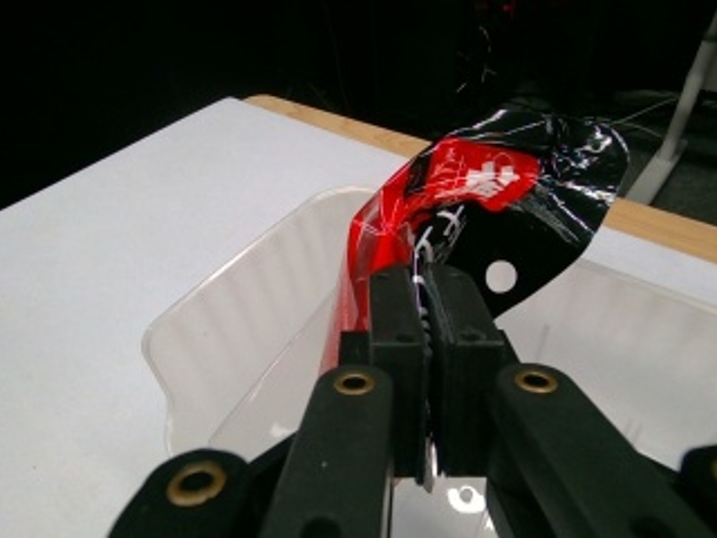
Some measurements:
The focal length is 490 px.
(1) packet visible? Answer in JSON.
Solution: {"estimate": true}
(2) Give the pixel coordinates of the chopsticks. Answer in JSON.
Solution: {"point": null}
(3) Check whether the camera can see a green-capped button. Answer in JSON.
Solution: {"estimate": false}
